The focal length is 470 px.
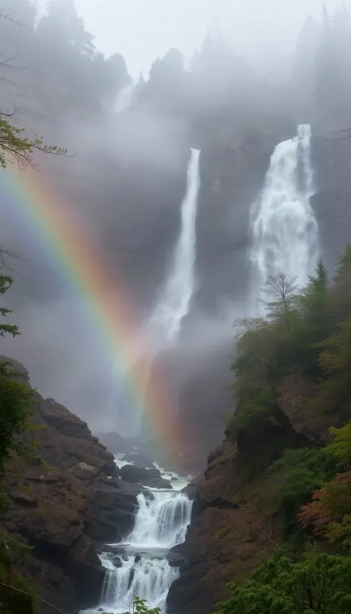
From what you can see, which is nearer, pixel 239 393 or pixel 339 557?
pixel 339 557

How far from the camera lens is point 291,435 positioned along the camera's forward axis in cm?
2804

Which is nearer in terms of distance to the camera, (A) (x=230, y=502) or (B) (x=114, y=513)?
(A) (x=230, y=502)

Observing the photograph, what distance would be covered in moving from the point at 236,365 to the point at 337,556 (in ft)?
95.2

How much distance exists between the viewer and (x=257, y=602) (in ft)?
20.9

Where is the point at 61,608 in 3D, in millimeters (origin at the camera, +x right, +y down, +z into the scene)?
(-7327, 19314, 30417)

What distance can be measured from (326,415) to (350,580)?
779 inches

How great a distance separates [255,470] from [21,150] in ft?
90.9

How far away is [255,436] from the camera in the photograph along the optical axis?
31822 mm

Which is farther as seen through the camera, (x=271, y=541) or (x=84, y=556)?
(x=84, y=556)

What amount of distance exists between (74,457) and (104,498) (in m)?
6.58

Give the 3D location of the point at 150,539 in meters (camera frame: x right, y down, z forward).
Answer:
(-2.17, 20.60, 42.07)

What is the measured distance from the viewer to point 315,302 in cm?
3057

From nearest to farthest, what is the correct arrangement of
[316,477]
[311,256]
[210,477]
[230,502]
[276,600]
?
1. [276,600]
2. [316,477]
3. [230,502]
4. [210,477]
5. [311,256]

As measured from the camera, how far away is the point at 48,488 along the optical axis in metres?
37.9

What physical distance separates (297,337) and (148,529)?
24.2 metres

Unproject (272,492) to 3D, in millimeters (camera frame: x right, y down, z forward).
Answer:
(5035, 9652, 24665)

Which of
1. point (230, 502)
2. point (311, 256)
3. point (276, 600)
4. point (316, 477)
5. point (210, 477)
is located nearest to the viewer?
point (276, 600)

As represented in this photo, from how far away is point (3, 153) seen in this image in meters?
7.75

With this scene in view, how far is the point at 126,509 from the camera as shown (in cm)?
4417

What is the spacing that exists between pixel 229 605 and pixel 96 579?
1213 inches

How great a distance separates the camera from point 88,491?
42315 millimetres

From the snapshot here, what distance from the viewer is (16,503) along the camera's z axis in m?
34.8
